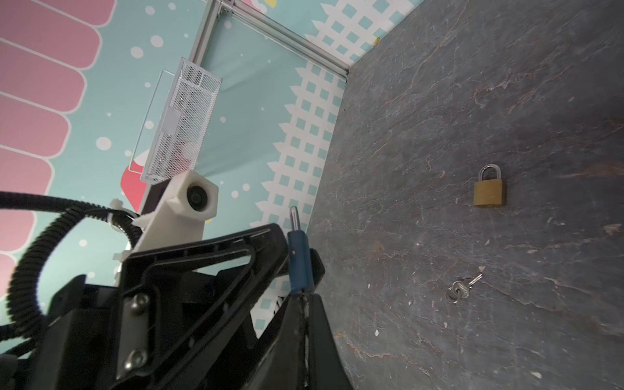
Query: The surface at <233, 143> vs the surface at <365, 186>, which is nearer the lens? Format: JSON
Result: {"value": "surface at <365, 186>"}
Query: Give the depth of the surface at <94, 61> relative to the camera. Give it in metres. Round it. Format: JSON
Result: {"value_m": 0.53}
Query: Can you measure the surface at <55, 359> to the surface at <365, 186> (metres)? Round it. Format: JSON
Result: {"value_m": 0.41}
